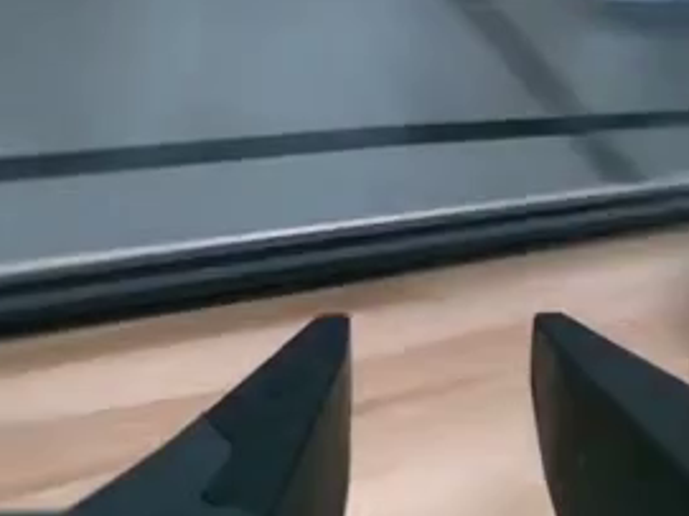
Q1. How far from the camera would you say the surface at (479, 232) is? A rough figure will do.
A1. about 16 inches

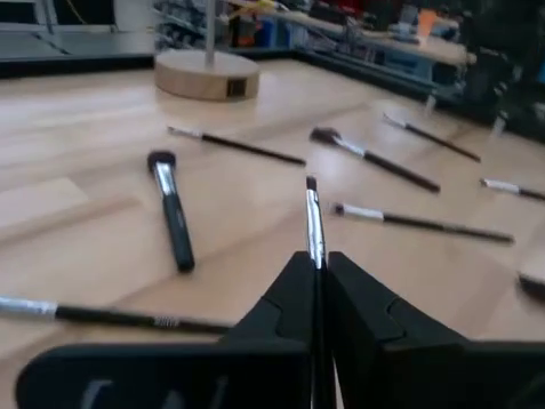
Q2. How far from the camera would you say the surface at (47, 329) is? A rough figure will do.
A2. about 6 inches

